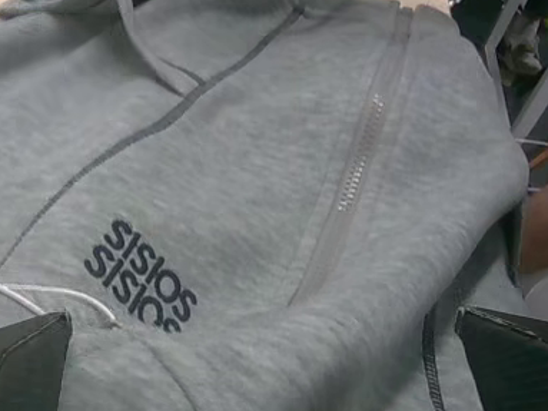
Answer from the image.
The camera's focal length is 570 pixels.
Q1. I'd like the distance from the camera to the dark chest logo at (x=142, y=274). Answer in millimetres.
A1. 157 millimetres.

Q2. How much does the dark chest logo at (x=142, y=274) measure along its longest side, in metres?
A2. 0.034 metres.

